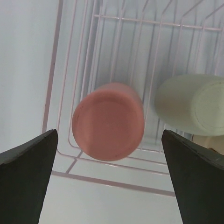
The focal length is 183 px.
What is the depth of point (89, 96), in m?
0.150
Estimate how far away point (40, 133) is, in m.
0.316
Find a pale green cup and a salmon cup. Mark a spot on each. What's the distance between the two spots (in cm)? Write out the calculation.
Pale green cup: pixel (199, 105), depth ≈ 16.4 cm
Salmon cup: pixel (107, 121), depth ≈ 15.0 cm
Offset across the image ≈ 8.4 cm
Depth offset = 16.4 − 15.0 = 1.4 cm
Distance = √(offset across the image² + depth offset²) = √(8.4² + 1.4²) = 8.5 cm
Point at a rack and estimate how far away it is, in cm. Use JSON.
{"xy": [81, 56], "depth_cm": 30.1}
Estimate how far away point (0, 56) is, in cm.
31.5
